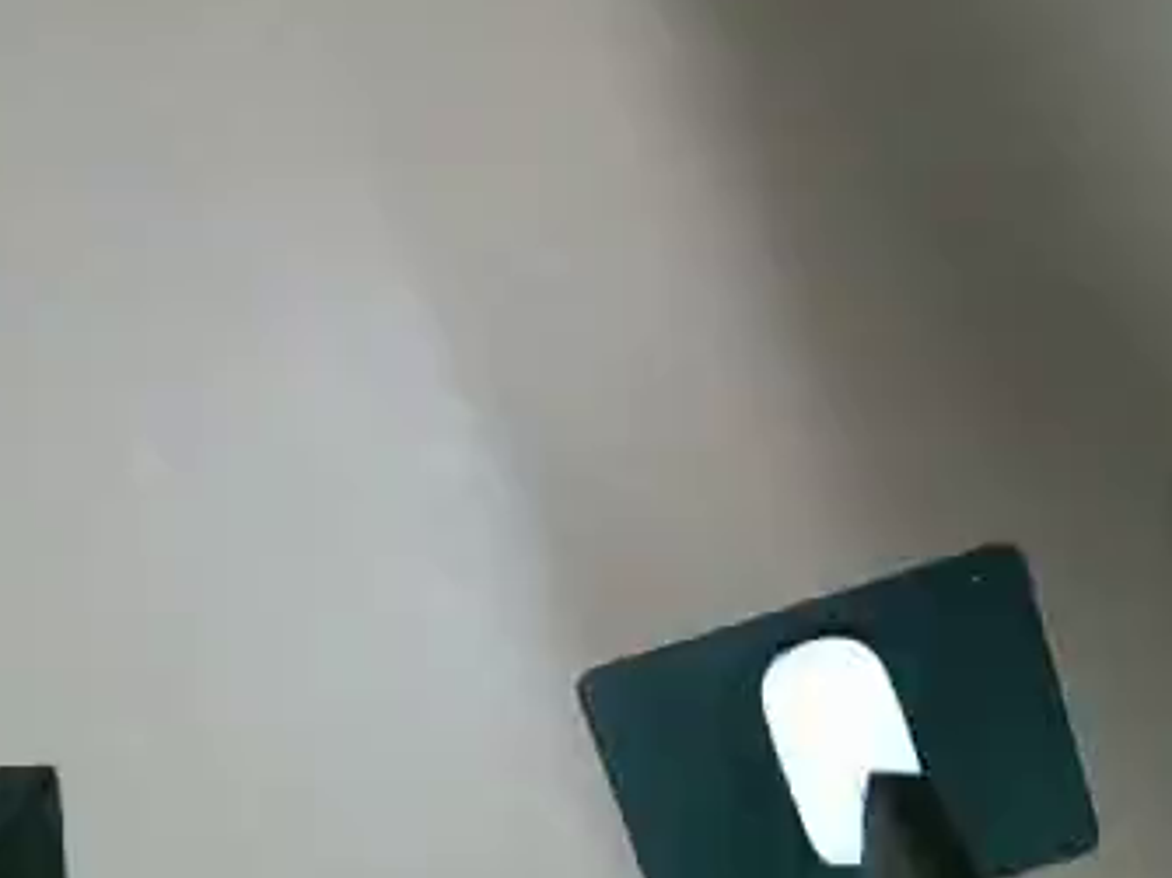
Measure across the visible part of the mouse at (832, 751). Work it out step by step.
Physical size ≈ 6.0 cm
Endpoints: (784, 770), (909, 723)
Size in the image = √((909 - 784)² + (770 - 723)²) = 134 px
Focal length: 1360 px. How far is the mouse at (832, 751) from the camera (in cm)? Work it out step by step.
Depth = focal length × physical size / size in the image = 1360 × 6.0 / 134 = 60.9 cm
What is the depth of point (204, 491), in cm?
60.1
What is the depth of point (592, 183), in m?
0.572
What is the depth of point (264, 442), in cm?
59.6
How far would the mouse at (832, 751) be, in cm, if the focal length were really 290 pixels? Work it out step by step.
Depth = focal length × physical size / size in the image = 290 × 6.0 / 134 = 13.0 cm
